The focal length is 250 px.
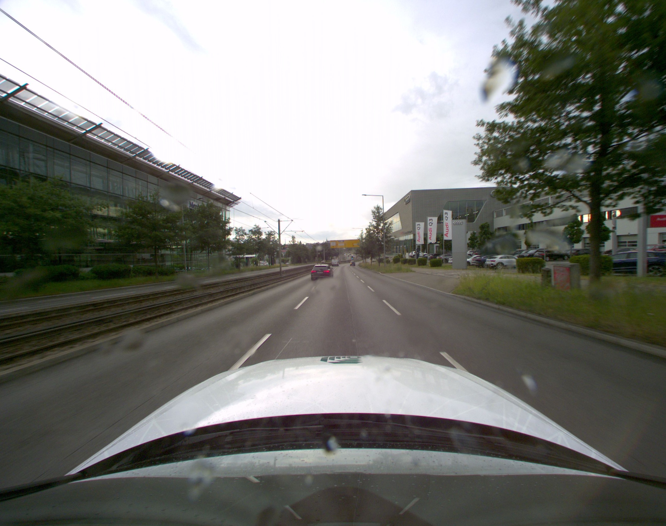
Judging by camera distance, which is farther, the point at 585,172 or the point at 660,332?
the point at 585,172

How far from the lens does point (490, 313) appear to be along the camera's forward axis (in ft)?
23.8

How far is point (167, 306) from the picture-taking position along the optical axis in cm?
1012

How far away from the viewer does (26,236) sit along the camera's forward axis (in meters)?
16.4

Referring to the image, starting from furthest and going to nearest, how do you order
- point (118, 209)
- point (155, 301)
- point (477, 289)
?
point (118, 209)
point (155, 301)
point (477, 289)

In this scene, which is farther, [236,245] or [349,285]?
[236,245]

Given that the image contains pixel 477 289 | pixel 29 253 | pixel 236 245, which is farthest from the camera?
pixel 236 245

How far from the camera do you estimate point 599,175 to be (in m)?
6.11

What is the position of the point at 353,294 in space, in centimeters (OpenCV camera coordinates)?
(73, 153, 1152)

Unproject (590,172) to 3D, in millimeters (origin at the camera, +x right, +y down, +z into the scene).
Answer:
(6114, -2112, 6022)

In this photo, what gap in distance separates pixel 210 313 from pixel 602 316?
33.1 feet

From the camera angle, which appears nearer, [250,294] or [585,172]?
[585,172]

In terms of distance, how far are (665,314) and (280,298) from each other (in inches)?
427

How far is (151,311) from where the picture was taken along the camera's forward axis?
29.7ft

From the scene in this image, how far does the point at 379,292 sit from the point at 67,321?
36.8 feet

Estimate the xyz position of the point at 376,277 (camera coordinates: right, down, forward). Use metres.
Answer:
(3.74, 1.53, 24.21)

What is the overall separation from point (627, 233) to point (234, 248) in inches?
2707

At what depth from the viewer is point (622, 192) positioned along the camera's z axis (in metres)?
5.45

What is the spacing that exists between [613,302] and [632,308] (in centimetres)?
48

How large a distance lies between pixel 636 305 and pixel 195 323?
9.95 m

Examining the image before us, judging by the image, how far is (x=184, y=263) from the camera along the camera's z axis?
118 feet

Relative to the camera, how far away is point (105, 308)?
9668mm

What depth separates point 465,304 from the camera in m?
8.55
